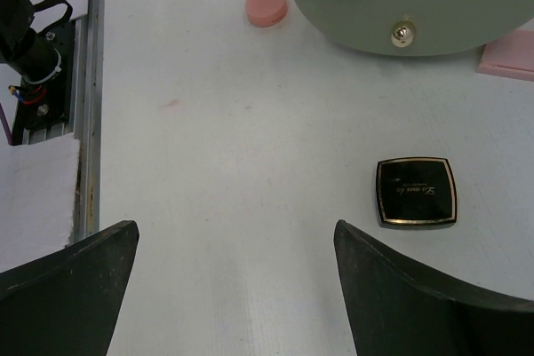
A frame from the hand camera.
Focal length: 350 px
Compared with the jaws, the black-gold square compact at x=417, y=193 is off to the right.
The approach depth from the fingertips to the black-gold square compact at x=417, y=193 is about 12 centimetres.
